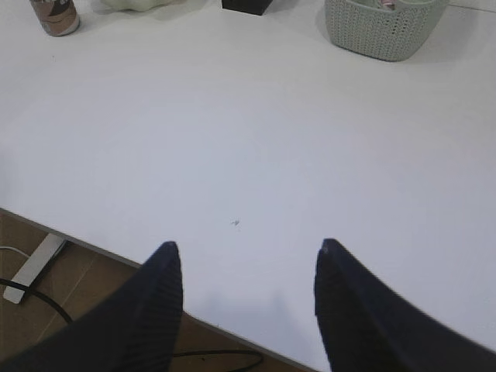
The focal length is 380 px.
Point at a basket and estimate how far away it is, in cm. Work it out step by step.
Location: (362, 27)
Edges: (328, 30), (432, 30)
Span in pixels = 432 − 328 = 104 px
Physical span ≈ 13.4 cm
Depth = focal length × physical span / span in pixels = 380 × 13.4 / 104 = 49.0 cm
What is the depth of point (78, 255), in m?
1.19
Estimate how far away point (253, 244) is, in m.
0.36
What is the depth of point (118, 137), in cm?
45.7
